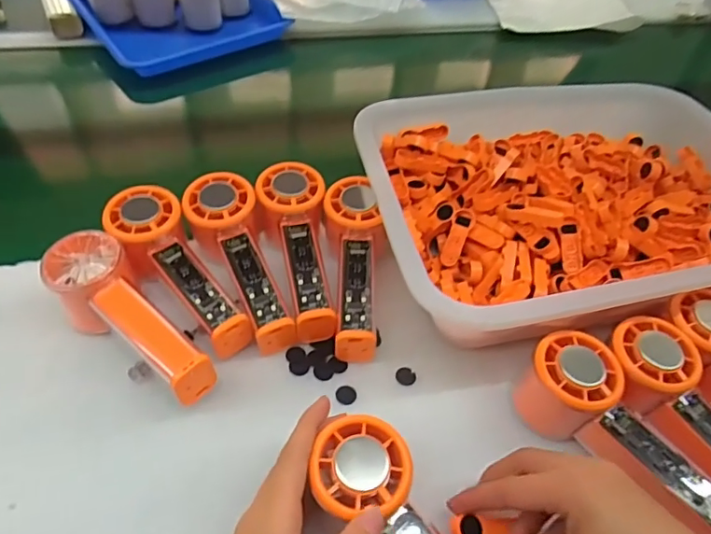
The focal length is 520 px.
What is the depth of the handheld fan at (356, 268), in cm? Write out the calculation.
Edge pixels: (350, 176), (365, 362)
Real size ≈ 14.9 cm
Size in pixels = √((365 − 350)² + (362 − 176)²) = 187 px
Distance = focal length × real size / size in pixels = 520 × 14.9 / 187 = 41.4 cm
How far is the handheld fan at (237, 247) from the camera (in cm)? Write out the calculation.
Edge pixels: (210, 172), (266, 355)
Real size ≈ 15.3 cm
Size in pixels = √((266 − 210)² + (355 − 172)²) = 191 px
Distance = focal length × real size / size in pixels = 520 × 15.3 / 191 = 41.7 cm
